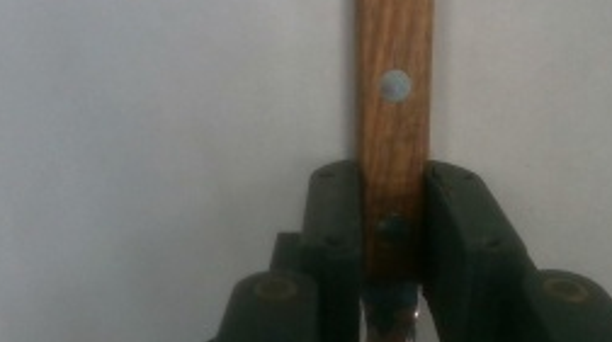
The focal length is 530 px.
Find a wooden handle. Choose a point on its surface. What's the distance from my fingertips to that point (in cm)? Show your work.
Where the fingertips would meet: pixel (385, 208), depth ≈ 11.2 cm
Wooden handle: pixel (397, 134), depth ≈ 8.6 cm
Ahead = object depth - fingertip depth = 8.6 - 11.2 = -2.6 cm
Right of the fingertips ≈ 0.0 cm
Down from the fingertips ≈ -1.4 cm
Distance = √(ahead² + right² + down²) = √((-2.6)² + 0.0² + (-1.4)²) = 3.0 cm
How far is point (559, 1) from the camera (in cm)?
10.7
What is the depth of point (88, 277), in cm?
11.1
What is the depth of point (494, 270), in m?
0.07
